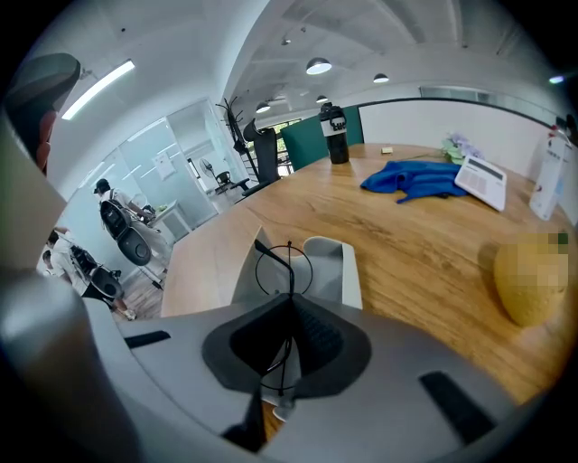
**Question:** between the spot at pixel column 320, row 240 and the spot at pixel column 390, row 121 which is further from camera
**Answer:** the spot at pixel column 390, row 121

**Question:** between the spot at pixel column 320, row 203 and the spot at pixel column 199, row 171 which is further from camera
**Answer:** the spot at pixel column 199, row 171

**Question:** between the spot at pixel column 288, row 221 and the spot at pixel column 191, row 221 which is further from camera
**Answer:** the spot at pixel column 191, row 221

**Question:** depth from camera for the spot at pixel column 205, row 246
**Answer:** 29.1 centimetres

